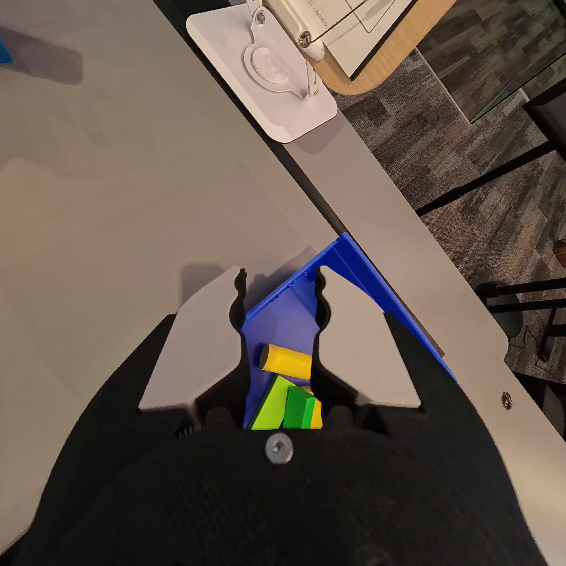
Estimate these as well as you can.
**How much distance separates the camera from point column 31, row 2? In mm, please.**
It's 277 millimetres away.

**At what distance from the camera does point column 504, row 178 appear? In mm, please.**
It's about 2040 millimetres away.

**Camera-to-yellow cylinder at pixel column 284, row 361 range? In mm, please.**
271 millimetres from the camera.

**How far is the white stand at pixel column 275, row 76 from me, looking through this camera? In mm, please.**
Roughly 374 millimetres.

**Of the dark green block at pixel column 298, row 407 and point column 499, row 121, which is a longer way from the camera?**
It's point column 499, row 121.

